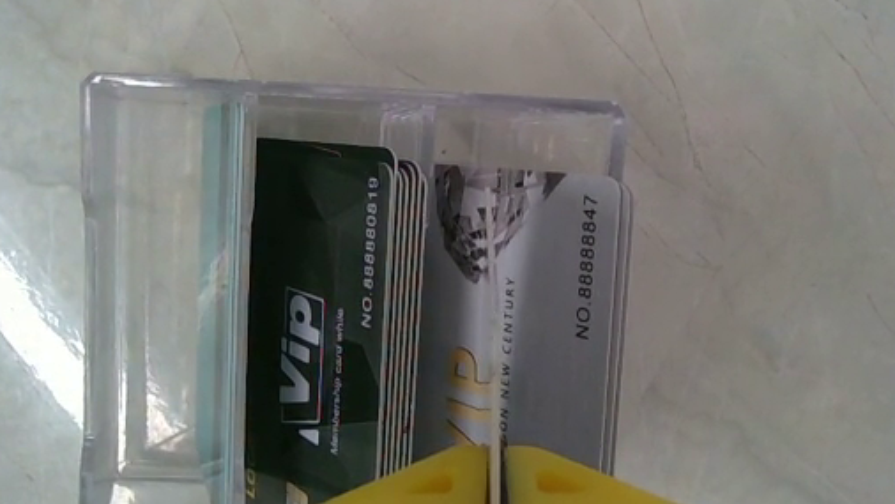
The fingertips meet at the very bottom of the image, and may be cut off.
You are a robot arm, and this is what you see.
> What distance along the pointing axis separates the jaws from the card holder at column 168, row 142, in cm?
9.7 centimetres.
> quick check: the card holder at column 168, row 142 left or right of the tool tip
Left.
